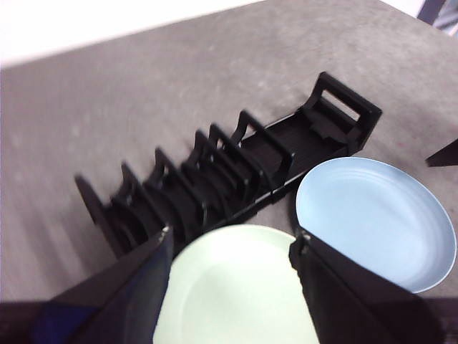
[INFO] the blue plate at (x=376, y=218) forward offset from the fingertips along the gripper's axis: 30 cm
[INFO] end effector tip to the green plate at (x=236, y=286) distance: 28 cm
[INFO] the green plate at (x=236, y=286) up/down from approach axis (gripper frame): 19 cm down
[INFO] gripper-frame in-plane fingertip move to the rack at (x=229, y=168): 1 cm left, 7 cm down
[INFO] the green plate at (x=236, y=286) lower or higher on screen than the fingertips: lower
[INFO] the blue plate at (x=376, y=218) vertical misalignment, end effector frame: 15 cm down
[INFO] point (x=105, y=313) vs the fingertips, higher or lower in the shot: lower
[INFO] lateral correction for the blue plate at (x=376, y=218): right
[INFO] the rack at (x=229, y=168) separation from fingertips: 29 cm
